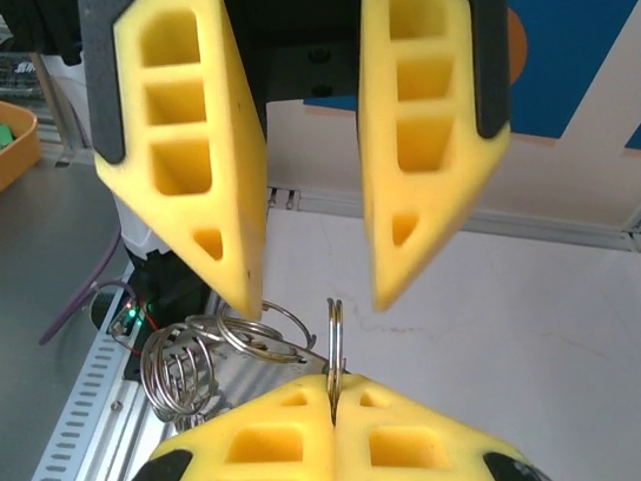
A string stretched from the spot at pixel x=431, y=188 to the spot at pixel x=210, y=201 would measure 3.8 cm.
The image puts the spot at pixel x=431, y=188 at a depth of 8.0 cm.
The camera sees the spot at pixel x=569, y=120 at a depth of 70.5 cm.
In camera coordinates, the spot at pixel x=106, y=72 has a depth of 8.2 cm.
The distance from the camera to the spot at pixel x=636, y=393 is 58.2 cm.
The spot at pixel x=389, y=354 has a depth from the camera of 58.4 cm.
